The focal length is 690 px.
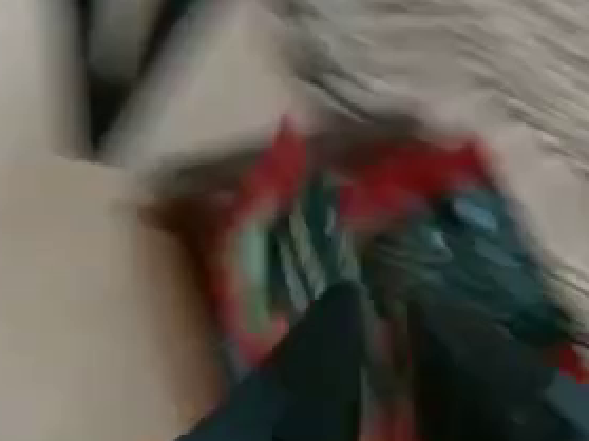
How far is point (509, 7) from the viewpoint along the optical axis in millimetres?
255

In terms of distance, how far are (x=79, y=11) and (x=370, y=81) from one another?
0.384ft

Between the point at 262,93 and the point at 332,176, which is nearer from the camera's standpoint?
the point at 332,176

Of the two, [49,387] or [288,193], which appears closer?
[288,193]

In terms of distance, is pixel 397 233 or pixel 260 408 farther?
pixel 397 233

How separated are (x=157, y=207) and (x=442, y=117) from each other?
117 mm

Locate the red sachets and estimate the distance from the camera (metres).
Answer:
[328, 250], 0.152 metres

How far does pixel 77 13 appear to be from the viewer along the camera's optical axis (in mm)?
137

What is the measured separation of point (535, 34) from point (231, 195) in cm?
15.6

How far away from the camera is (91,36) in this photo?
139mm

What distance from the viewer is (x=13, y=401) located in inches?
7.16

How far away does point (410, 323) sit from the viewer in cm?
9.2

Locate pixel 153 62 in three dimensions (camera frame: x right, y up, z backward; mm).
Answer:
(-30, 33, -145)

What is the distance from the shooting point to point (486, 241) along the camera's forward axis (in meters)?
0.153

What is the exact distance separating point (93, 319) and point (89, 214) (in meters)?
0.032

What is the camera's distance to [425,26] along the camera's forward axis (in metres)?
0.244

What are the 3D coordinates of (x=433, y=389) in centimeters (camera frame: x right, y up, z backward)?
(1.7, -2.0, -8.2)

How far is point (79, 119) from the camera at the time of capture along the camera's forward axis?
14.9 centimetres
